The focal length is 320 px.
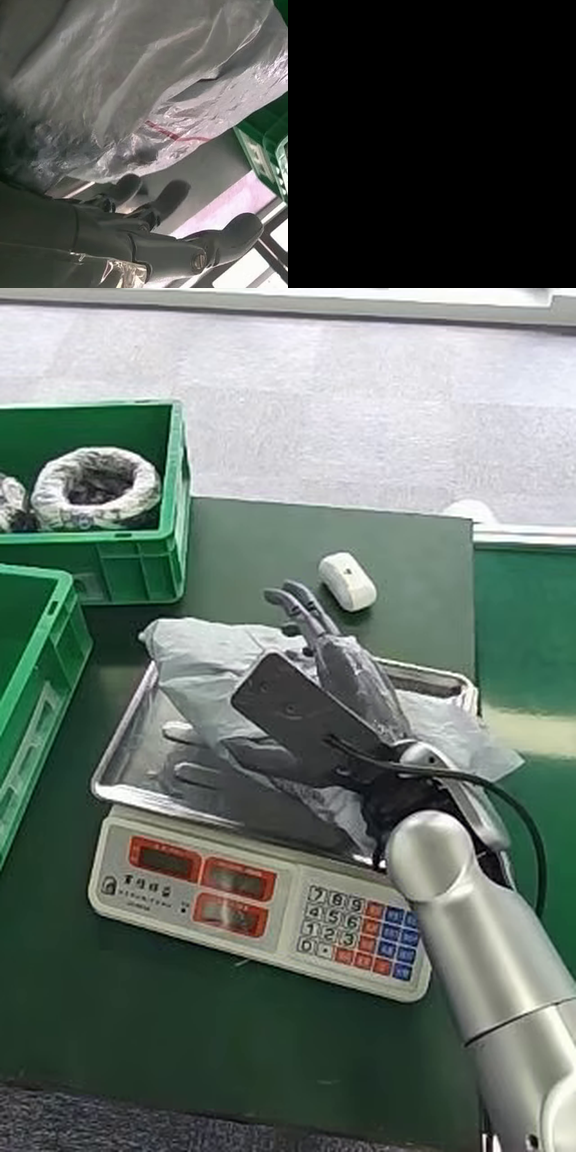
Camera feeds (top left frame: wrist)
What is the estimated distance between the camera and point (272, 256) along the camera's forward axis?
236.1cm

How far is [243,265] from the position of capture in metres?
2.45

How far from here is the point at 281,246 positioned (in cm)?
240.4

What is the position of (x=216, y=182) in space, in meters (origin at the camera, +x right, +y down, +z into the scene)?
(0.151, 0.080, 0.635)

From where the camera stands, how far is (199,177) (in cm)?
58.6

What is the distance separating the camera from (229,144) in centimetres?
58.2

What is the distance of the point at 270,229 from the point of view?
2.48 metres

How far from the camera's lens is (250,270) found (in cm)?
241.2

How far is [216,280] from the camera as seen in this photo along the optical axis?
246.8 cm

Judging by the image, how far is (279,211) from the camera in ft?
8.26
